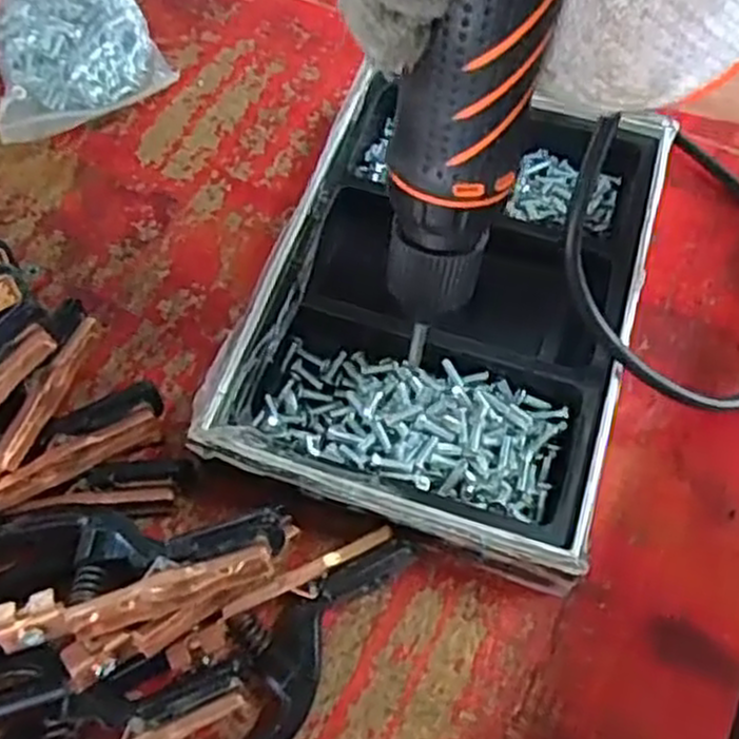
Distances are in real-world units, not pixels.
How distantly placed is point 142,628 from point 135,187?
0.230 m

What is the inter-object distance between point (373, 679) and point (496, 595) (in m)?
0.058

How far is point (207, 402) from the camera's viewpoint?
319mm

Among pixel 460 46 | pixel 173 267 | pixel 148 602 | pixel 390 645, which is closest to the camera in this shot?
pixel 460 46

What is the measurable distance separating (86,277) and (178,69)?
0.143 metres

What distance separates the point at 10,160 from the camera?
424mm

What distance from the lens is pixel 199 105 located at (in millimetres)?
443

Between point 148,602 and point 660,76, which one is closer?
point 660,76

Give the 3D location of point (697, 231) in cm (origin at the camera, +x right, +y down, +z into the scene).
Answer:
(16.5, -6.9, 41.4)

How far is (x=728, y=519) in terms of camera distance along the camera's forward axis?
34.6cm

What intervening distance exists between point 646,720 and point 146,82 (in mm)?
388

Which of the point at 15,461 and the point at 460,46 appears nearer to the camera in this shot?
the point at 460,46

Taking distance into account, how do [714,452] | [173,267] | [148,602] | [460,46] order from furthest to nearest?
[173,267], [714,452], [148,602], [460,46]

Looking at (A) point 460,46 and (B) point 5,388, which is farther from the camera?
(B) point 5,388

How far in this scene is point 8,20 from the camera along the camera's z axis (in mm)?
446

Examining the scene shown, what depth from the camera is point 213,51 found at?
46.3 centimetres

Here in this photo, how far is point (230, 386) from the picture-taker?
0.324m

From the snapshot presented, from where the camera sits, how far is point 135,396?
1.083 ft

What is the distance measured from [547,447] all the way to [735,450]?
3.49 inches

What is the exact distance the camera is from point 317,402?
35.3cm

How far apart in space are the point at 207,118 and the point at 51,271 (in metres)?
0.119

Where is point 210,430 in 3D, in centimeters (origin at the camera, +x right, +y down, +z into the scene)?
(-6.1, 2.3, 31.3)

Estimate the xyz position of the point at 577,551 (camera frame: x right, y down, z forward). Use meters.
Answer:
(0.073, 0.065, 0.295)
